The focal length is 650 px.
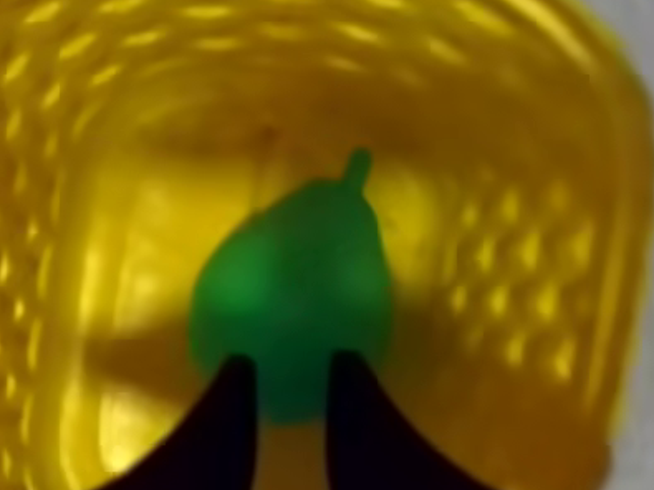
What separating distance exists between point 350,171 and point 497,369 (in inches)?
3.38

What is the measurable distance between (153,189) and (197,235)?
2.3 centimetres

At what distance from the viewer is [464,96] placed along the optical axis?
0.613 feet

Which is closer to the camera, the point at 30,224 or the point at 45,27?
the point at 45,27

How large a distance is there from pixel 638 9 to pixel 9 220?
10.17 inches

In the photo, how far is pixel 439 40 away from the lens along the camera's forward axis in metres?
0.172

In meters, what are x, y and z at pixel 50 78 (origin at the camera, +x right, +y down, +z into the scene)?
(-0.084, -0.051, 0.179)

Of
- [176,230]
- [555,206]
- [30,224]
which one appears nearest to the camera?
[555,206]

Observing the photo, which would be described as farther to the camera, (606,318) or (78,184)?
(78,184)

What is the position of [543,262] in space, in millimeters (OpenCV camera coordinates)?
(61, 5, 174)

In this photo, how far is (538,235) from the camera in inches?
6.97

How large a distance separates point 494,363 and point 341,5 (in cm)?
11.5

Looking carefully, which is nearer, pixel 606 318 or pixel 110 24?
pixel 606 318

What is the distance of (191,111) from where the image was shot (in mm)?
222

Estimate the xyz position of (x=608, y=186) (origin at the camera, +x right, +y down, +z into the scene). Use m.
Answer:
(0.070, -0.014, 0.150)

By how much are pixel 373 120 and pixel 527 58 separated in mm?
75

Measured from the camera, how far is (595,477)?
14.1 centimetres

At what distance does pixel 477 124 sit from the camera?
0.191 meters

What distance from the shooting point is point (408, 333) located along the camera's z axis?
0.222m

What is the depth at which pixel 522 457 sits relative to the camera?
0.169 metres

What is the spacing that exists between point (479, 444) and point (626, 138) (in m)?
0.103

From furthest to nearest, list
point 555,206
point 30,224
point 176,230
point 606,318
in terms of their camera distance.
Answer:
point 176,230 → point 30,224 → point 555,206 → point 606,318

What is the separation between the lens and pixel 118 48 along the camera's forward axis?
18.8 cm
